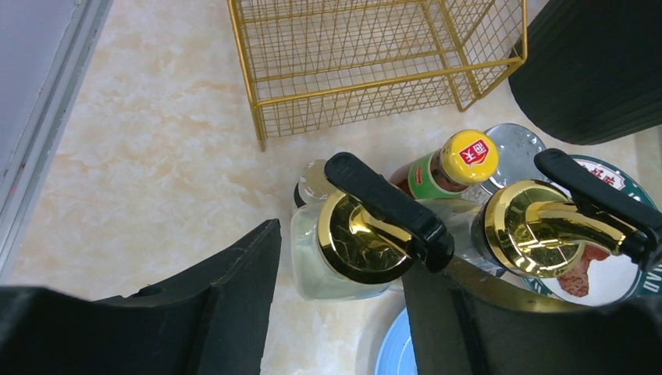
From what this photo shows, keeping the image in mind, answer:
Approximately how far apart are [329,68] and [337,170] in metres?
0.35

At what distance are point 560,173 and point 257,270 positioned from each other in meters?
0.10

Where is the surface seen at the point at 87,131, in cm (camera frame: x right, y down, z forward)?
(-27.1, -6.1, 36.4)

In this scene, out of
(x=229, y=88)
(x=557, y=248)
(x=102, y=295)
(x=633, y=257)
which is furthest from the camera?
(x=229, y=88)

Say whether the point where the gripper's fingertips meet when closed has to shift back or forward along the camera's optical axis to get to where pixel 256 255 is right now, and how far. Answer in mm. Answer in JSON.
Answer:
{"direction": "back", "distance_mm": 39}

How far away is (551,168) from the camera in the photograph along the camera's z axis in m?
0.10

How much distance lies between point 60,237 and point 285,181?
23.2cm

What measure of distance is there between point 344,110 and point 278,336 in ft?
0.85

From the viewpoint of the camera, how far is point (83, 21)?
1.407 ft

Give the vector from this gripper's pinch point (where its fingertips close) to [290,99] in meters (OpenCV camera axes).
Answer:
(-0.037, -0.090, 0.123)

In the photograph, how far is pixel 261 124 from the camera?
308 mm

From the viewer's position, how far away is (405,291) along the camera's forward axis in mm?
130

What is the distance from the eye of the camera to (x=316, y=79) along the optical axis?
0.41 meters

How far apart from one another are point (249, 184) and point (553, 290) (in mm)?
356

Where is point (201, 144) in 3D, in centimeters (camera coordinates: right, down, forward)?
(-15.0, -4.8, 37.6)

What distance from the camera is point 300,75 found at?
413mm

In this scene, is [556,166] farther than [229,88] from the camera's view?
No

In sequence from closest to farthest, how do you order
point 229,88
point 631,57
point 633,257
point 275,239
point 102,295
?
point 633,257, point 275,239, point 631,57, point 102,295, point 229,88

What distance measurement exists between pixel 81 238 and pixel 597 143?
0.61 metres

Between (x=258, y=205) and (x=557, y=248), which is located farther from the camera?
(x=258, y=205)

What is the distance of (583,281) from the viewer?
0.38m

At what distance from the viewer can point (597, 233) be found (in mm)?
92

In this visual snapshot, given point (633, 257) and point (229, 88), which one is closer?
point (633, 257)

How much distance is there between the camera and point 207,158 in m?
0.37

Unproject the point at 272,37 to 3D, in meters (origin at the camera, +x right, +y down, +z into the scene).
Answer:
(-0.080, -0.187, 0.419)

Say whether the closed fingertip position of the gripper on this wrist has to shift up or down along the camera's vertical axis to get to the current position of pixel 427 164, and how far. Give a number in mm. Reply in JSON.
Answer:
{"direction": "up", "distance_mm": 35}

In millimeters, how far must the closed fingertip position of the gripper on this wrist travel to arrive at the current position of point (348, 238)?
43
